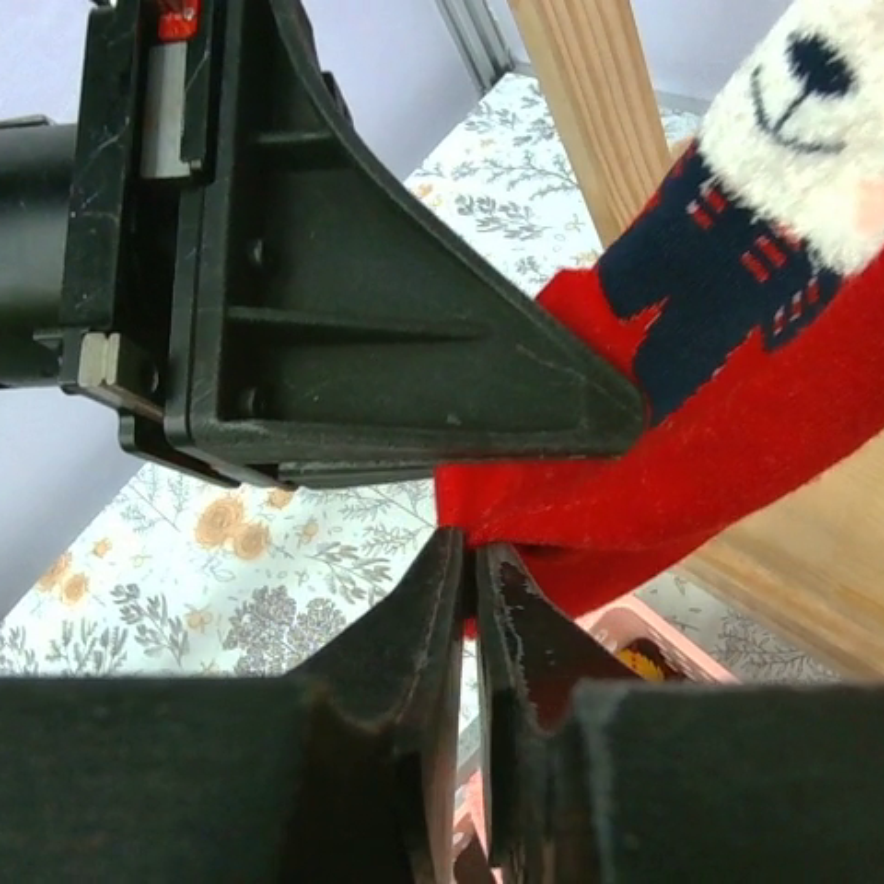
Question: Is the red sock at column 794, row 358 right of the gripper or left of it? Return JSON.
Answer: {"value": "right"}

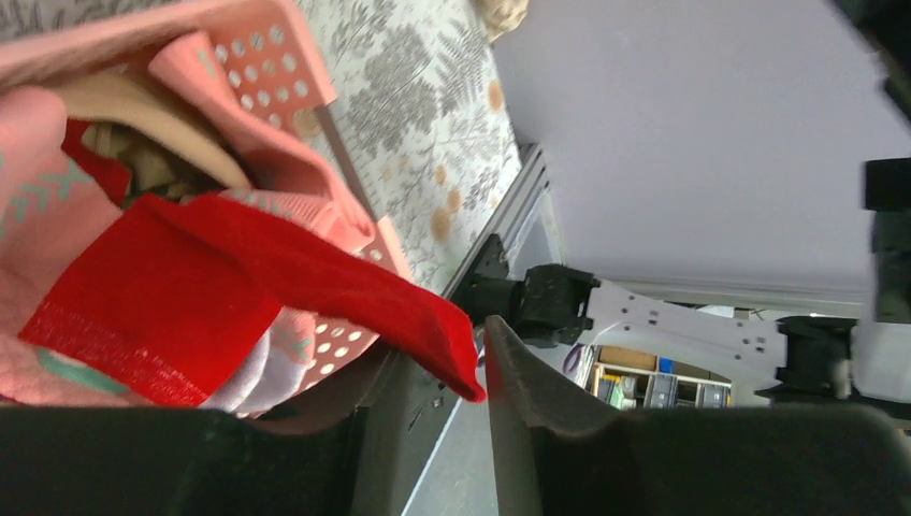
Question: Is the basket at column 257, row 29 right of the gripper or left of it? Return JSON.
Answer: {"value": "left"}

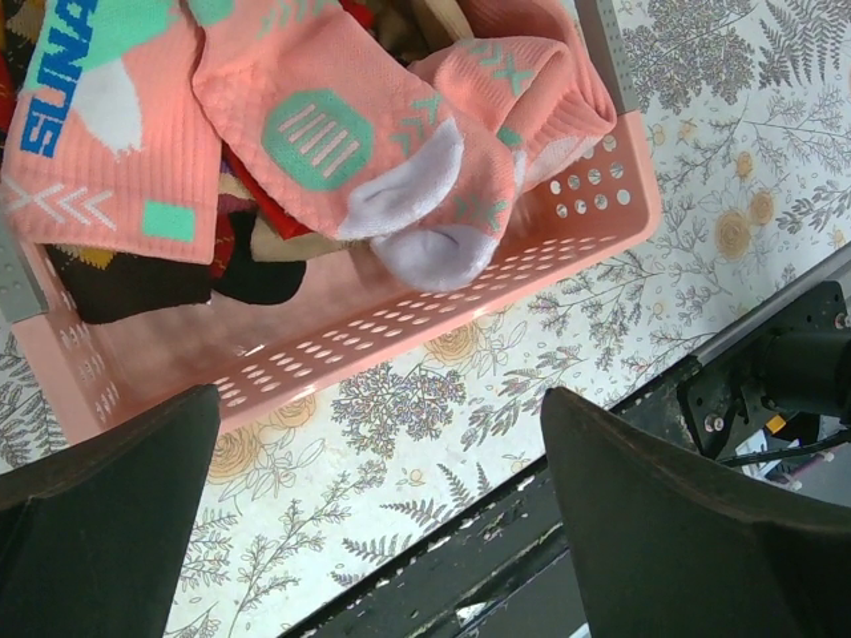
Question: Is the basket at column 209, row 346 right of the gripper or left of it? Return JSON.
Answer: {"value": "left"}

